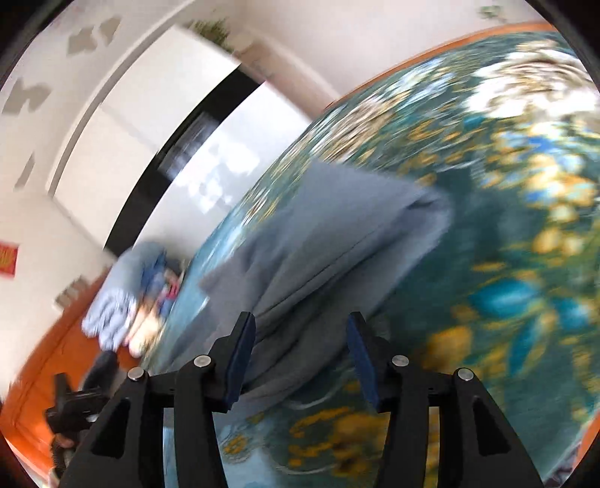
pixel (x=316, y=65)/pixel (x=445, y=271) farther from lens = Pixel (x=316, y=65).
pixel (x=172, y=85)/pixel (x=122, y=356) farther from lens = Pixel (x=172, y=85).
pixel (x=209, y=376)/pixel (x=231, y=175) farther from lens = Pixel (x=231, y=175).
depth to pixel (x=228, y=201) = 1.80 m.
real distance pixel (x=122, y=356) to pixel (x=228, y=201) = 1.41 m.
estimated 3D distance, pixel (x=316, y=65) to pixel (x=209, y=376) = 3.51 m.
